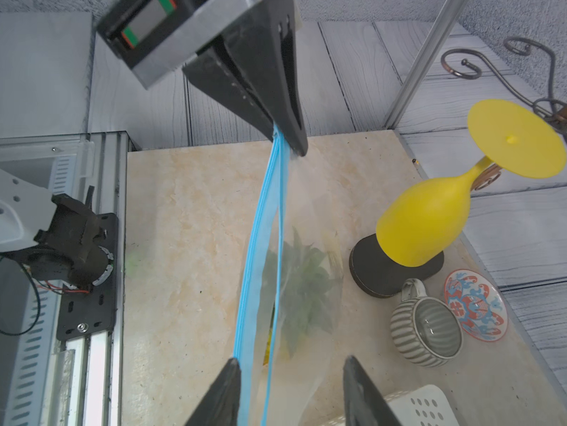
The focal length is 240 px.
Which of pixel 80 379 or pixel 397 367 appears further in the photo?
pixel 397 367

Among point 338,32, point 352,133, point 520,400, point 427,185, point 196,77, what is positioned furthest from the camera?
point 352,133

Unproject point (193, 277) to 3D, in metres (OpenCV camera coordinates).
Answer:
(-0.157, 0.107, 0.422)

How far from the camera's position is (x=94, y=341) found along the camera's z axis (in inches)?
14.21

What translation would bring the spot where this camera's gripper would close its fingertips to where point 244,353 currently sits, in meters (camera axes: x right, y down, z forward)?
(-0.023, 0.008, 0.020)

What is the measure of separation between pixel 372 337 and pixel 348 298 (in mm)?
70

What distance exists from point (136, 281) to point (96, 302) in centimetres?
5.8

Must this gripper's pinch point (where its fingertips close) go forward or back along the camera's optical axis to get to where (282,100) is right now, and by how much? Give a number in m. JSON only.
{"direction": "forward", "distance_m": 0.036}

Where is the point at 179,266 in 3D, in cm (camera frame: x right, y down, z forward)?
(-18.4, 9.0, 42.9)

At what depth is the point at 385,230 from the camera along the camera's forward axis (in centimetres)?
29.3

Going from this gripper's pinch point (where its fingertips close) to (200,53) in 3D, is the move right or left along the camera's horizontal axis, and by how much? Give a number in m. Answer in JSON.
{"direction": "left", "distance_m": 0.047}

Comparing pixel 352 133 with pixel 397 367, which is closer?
pixel 397 367

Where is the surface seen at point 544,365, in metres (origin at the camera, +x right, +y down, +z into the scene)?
(0.484, 0.263, 0.408)

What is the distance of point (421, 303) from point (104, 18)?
0.450m

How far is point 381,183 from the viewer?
1.923ft

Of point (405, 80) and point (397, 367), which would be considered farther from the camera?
point (405, 80)

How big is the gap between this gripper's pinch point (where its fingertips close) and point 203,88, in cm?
13.1

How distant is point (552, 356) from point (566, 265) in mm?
161

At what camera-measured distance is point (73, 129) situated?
0.544 metres

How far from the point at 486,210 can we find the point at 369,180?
0.837 feet

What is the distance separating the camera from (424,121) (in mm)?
630

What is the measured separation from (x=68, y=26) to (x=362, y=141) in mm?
739

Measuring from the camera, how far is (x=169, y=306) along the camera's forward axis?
0.396m

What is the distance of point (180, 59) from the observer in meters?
0.117

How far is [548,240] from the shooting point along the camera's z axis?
0.412 m

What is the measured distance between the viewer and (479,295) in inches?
16.72

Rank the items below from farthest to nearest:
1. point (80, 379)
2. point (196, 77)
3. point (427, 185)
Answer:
point (80, 379)
point (427, 185)
point (196, 77)
